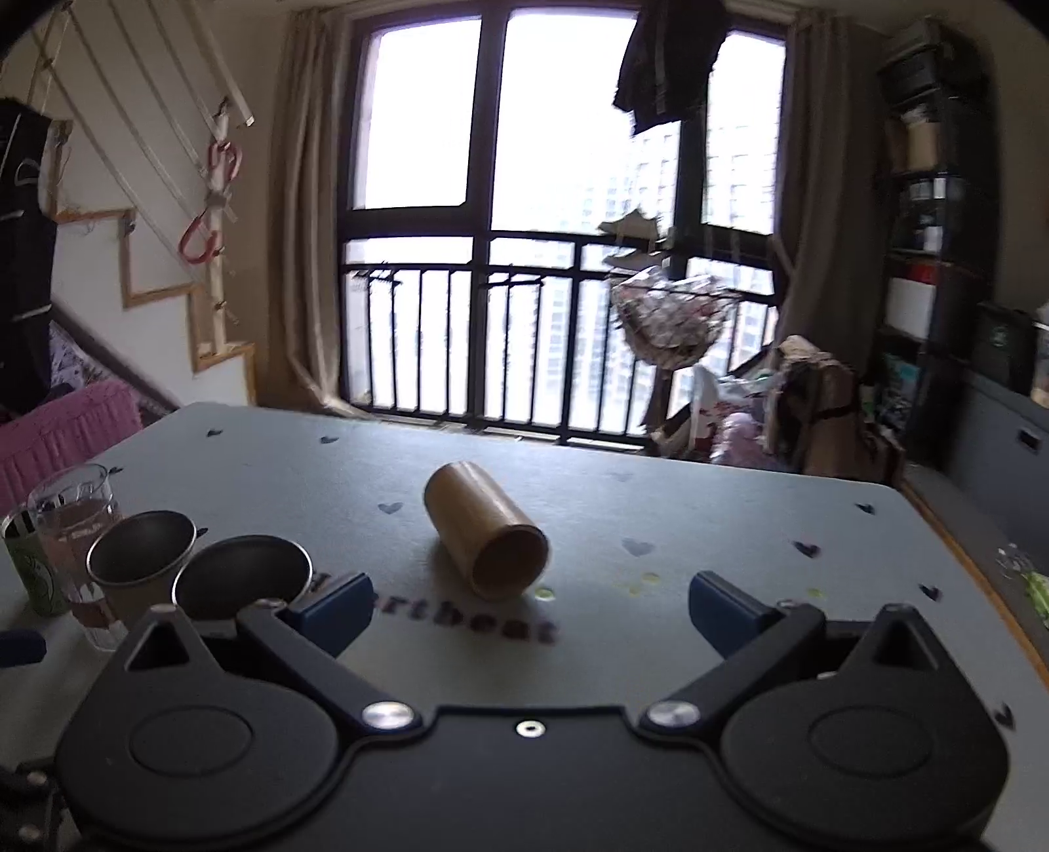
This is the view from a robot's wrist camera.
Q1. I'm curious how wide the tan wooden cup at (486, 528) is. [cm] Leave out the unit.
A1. 6

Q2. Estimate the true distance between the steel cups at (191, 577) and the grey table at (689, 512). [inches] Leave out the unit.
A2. 18

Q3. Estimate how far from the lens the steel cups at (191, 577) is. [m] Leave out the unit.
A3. 0.21

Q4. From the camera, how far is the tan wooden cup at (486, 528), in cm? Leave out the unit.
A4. 34

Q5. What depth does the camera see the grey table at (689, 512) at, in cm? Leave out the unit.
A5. 50

